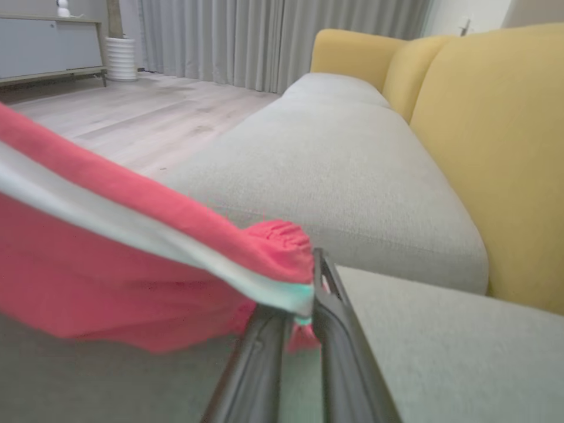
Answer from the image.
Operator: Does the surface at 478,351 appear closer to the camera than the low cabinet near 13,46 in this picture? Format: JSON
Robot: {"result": true}
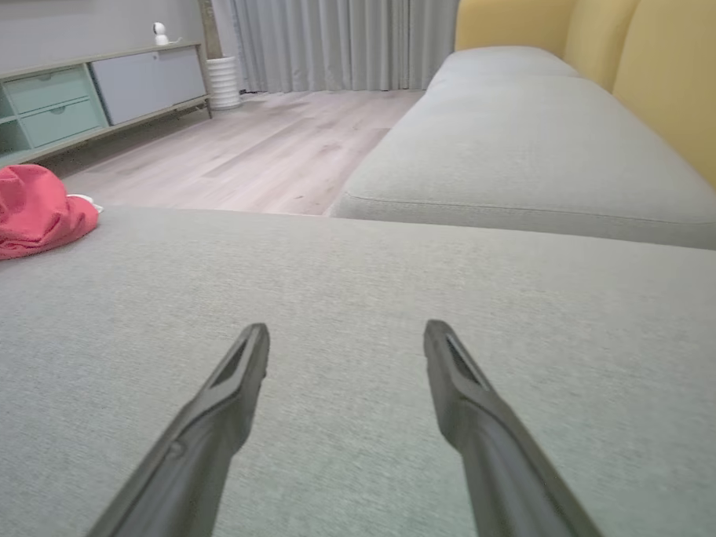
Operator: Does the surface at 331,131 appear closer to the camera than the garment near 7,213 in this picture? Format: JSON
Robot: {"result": false}
